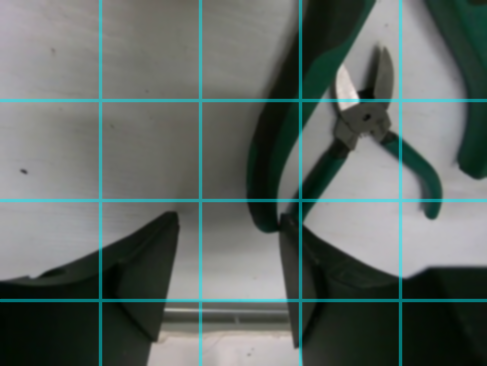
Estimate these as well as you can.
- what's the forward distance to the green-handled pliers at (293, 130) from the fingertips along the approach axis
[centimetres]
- about 0.8 centimeters
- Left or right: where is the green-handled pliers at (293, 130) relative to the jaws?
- right
